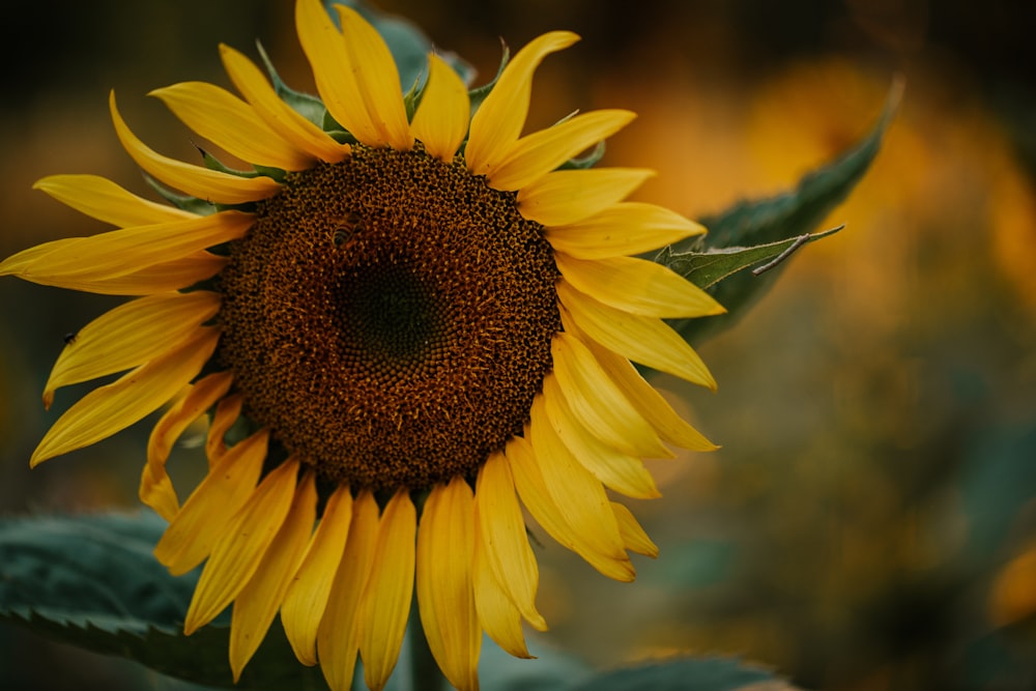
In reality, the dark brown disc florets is 4.0 inches wide.
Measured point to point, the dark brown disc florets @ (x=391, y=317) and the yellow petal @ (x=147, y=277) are 2.9 inches apart.
